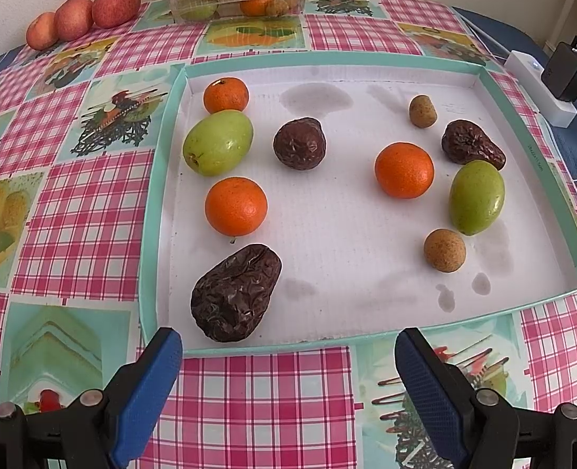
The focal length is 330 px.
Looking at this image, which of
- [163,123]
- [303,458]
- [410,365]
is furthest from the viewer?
[163,123]

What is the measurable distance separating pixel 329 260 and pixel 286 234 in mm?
31

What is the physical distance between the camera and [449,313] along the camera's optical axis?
17.6 cm

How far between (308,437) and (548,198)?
249mm

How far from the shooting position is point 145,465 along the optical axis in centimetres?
13.2

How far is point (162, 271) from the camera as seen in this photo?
0.586ft

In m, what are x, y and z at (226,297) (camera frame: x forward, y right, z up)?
(0.148, -0.029, -0.029)

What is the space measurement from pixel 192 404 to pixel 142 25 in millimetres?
481

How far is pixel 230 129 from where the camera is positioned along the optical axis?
0.653 ft

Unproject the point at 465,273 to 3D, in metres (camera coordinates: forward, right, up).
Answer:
(0.187, 0.115, -0.024)

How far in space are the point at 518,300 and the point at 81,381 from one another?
0.291m

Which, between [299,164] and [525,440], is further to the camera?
[299,164]

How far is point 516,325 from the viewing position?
0.171m

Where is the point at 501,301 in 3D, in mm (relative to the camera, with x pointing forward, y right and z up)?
(178, 142, -43)

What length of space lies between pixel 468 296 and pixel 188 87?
275mm

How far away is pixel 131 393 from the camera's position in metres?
0.067

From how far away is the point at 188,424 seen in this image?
0.147m

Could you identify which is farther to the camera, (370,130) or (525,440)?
(370,130)

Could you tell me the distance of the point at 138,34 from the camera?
34.4 centimetres

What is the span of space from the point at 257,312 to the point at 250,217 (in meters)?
0.054

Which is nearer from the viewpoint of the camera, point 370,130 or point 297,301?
point 297,301

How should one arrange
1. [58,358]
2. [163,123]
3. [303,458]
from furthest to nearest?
[163,123] → [58,358] → [303,458]

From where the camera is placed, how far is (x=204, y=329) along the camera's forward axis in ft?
0.498
